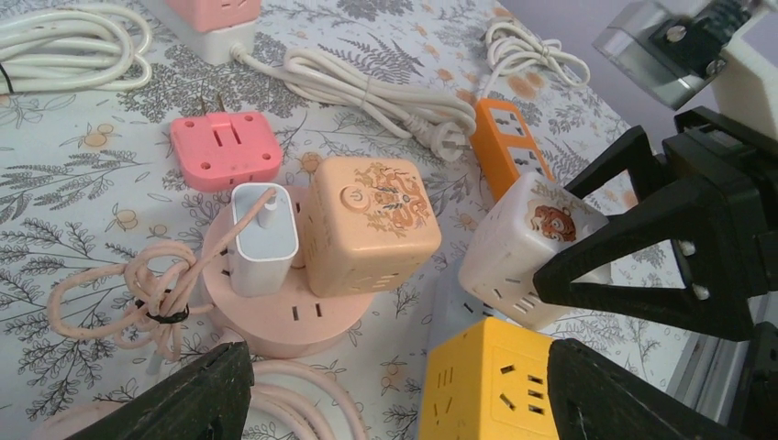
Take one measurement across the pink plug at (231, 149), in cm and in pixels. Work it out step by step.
True size ~ 6.5 cm
Edge pixels: (178, 158), (277, 142)
Size in the image = sqrt((277 - 178)**2 + (158 - 142)**2) = 100 px
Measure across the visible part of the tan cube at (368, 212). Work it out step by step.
True size ~ 7.3 cm
Edge pixels: (364, 157), (376, 291)
Size in the image = sqrt((376 - 364)**2 + (291 - 157)**2) = 135 px
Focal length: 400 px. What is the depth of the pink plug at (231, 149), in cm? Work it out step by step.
Distance from the camera = focal length * true size / size in the image = 400 * 6.5 / 100 = 26.0 cm
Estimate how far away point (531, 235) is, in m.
0.184
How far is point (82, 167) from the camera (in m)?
0.238
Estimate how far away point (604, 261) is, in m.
0.167
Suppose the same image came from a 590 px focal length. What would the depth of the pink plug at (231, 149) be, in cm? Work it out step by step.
Distance from the camera = focal length * true size / size in the image = 590 * 6.5 / 100 = 38.4 cm
